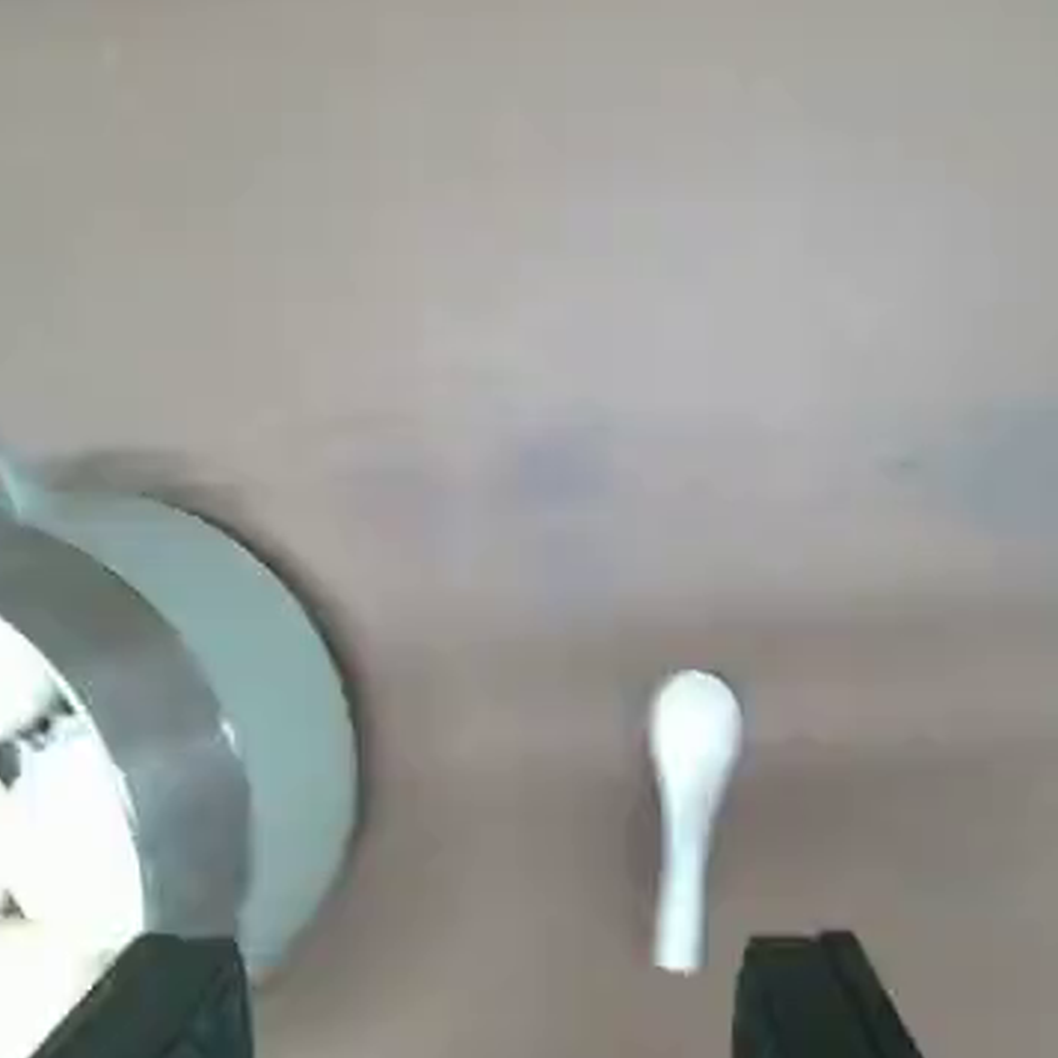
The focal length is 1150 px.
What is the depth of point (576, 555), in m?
0.518
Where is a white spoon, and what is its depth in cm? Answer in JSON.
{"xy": [694, 706], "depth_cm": 50.5}
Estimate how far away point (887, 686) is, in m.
0.509
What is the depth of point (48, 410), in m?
0.539
